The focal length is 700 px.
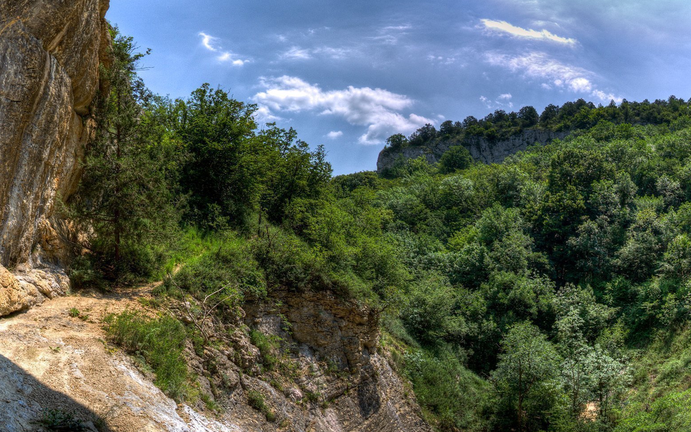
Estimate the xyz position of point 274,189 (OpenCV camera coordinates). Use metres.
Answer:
(-1.95, -0.76, 21.61)

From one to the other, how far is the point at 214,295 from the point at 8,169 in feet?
17.9

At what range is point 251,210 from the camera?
65.7ft

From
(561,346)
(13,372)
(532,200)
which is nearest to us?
(13,372)

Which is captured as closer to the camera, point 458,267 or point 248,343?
point 248,343

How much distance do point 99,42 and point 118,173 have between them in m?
2.69

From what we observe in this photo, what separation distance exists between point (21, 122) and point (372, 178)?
50.3 meters

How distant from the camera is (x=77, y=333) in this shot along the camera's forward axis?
11.9 m

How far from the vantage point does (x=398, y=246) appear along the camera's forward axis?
1333 inches

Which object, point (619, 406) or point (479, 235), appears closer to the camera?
point (619, 406)

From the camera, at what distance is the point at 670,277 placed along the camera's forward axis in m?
32.0

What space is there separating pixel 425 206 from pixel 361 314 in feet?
97.9

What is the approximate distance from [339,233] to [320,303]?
9.22 feet

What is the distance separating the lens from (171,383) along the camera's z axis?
12.1 m

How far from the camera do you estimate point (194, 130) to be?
19947 mm

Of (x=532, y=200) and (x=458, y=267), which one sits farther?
(x=532, y=200)

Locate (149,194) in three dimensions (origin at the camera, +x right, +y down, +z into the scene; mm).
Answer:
(-4035, -448, 15942)

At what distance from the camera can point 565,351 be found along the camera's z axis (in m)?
30.2

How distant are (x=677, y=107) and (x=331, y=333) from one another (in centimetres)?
6144

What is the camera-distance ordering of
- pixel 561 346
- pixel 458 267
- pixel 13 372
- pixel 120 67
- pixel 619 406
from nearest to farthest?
1. pixel 13 372
2. pixel 120 67
3. pixel 619 406
4. pixel 561 346
5. pixel 458 267

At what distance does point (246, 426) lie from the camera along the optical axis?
14773 millimetres

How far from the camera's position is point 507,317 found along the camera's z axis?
3333 cm

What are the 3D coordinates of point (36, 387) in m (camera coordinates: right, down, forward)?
(-3.62, 2.07, 9.21)
